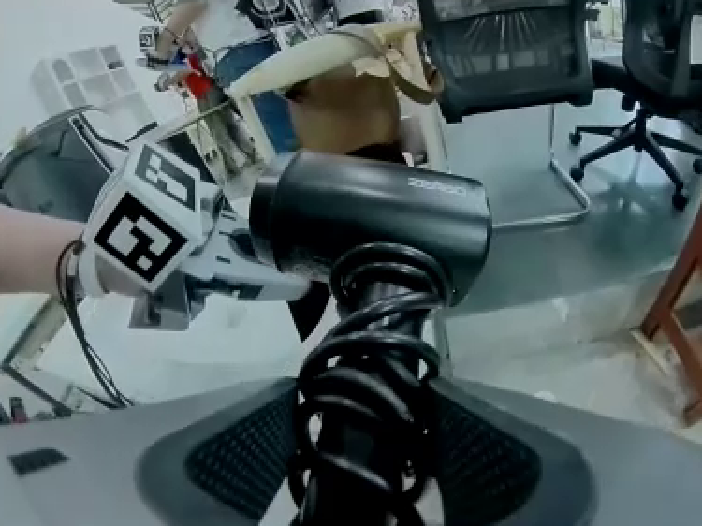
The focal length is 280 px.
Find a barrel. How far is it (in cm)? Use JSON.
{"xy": [373, 221], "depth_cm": 12.0}
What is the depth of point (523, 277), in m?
0.766
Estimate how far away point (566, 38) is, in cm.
58.4
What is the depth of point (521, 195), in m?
1.028
